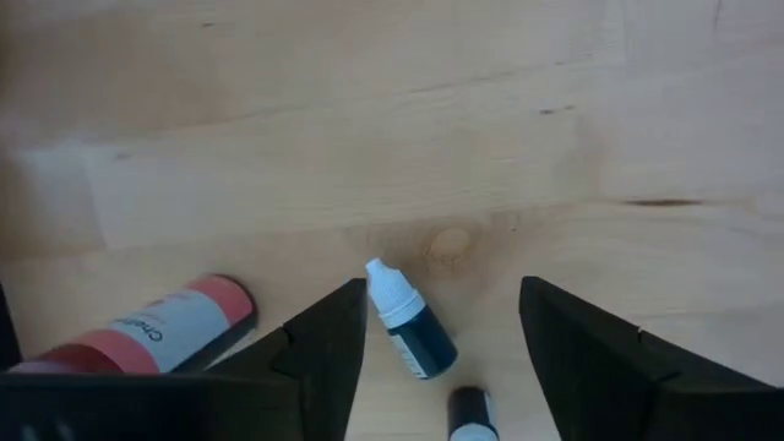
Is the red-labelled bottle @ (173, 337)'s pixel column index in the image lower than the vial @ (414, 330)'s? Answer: yes
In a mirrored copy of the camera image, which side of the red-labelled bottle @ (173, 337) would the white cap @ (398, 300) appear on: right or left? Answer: left
